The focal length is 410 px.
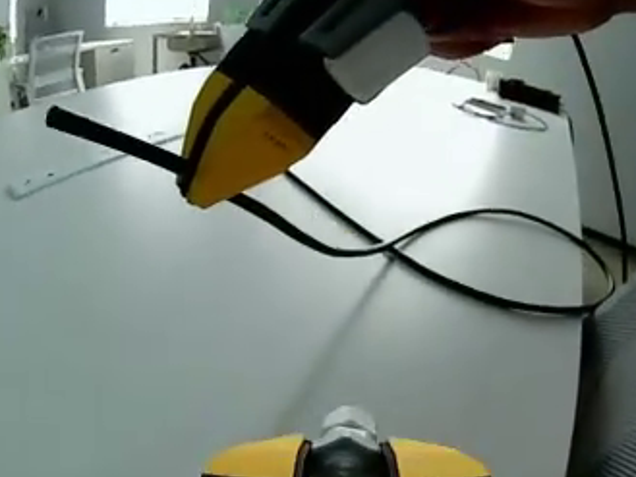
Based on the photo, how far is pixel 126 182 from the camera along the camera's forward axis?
1.451ft

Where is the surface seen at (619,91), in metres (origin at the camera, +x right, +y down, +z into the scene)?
(1.667, -0.855, 1.730)

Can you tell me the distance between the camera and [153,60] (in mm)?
3132

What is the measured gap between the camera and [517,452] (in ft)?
0.60

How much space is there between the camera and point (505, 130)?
0.87 m

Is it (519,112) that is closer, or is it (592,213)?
(519,112)

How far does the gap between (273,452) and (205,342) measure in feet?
0.52

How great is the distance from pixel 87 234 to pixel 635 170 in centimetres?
255.3

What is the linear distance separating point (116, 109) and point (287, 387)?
2.477 feet

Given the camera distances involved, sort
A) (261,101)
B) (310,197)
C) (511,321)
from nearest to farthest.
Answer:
1. (261,101)
2. (511,321)
3. (310,197)

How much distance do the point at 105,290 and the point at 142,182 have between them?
0.20 m

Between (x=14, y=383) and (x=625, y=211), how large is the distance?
2.69 meters

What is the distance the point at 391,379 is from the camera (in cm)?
23.0

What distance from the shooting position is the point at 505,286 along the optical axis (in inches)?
12.66

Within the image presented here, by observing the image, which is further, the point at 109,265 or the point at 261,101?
the point at 109,265

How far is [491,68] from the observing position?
7.008ft

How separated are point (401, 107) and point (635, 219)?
77.78 inches

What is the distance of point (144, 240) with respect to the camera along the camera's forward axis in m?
0.34

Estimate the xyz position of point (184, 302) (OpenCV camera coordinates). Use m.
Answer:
(-0.094, 0.044, 0.275)

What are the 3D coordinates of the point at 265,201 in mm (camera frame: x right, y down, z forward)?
(-54, -38, 419)

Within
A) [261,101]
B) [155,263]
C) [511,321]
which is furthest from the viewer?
[155,263]

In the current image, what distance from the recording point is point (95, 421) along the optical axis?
0.597 ft

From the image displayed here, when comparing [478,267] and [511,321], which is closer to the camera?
[511,321]
